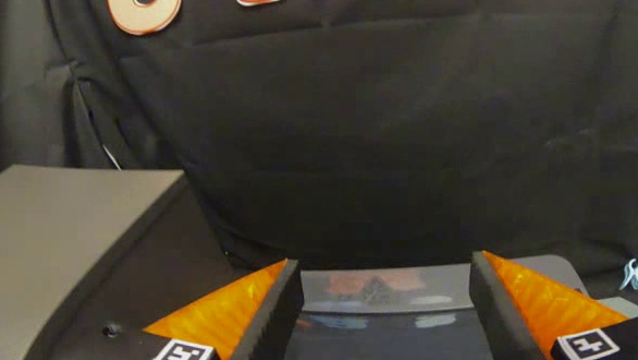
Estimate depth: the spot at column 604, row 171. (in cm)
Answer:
Its depth is about 69.9 cm.
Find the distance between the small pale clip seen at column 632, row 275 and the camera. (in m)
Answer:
Roughly 0.804 m.
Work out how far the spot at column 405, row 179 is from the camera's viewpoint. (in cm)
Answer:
Approximately 87.5 cm.
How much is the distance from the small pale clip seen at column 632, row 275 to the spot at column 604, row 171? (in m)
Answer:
Roughly 0.512 m.
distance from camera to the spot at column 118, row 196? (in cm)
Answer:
I'd estimate 32.3 cm.
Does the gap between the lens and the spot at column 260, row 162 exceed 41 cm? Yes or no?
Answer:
yes
